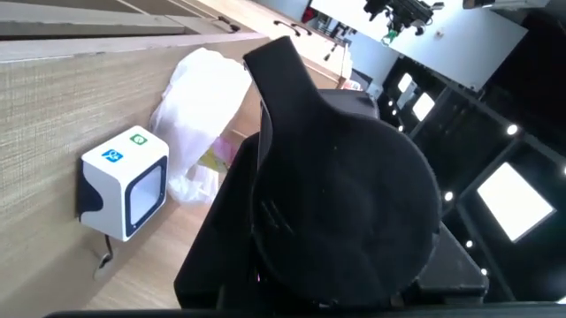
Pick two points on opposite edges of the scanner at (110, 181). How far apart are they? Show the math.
Actual span ≈ 11.2 cm
Edges: (77, 178), (165, 186)
Span in pixels = √((165 - 77)² + (186 - 178)²) = 88 px
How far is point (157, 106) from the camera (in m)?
0.42
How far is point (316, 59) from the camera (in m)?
0.94
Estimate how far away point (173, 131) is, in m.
0.41
